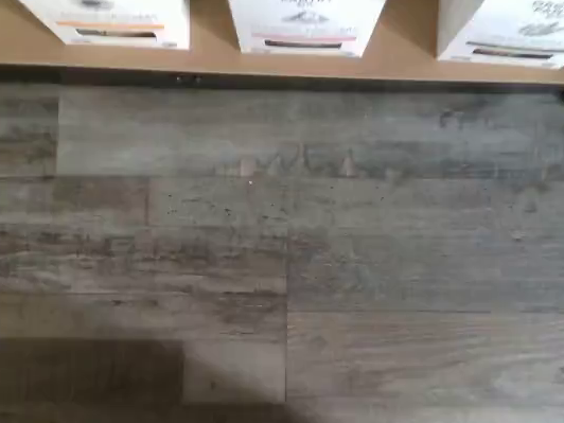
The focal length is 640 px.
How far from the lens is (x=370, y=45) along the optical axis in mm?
628

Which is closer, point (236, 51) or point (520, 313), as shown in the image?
point (236, 51)

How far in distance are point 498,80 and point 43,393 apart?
1.842 ft

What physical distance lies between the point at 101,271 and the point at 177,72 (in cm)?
22.4

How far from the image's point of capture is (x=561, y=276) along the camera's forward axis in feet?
2.237

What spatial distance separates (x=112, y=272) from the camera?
682 millimetres

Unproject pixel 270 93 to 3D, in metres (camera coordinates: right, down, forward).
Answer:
(-0.012, -0.128, 0.696)

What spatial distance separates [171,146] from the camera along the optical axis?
69.2 centimetres

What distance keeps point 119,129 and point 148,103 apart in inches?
1.68

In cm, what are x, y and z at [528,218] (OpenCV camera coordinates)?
(26.6, 0.8, 68.6)

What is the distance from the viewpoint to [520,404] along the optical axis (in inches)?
26.41

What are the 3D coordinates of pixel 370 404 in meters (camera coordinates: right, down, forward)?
(0.093, 0.202, 0.670)

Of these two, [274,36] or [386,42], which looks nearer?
[274,36]

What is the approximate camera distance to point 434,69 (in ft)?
2.053

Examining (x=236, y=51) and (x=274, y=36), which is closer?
(x=274, y=36)

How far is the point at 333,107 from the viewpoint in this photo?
69.5 centimetres

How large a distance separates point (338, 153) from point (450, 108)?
0.131 metres

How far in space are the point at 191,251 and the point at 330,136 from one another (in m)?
0.195

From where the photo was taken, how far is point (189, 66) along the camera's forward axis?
62.7 cm

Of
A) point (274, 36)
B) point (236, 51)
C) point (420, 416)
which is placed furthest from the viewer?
point (420, 416)

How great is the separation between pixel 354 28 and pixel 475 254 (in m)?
0.286

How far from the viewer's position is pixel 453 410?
670mm

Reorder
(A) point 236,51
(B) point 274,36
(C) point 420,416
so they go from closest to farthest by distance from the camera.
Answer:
(B) point 274,36
(A) point 236,51
(C) point 420,416
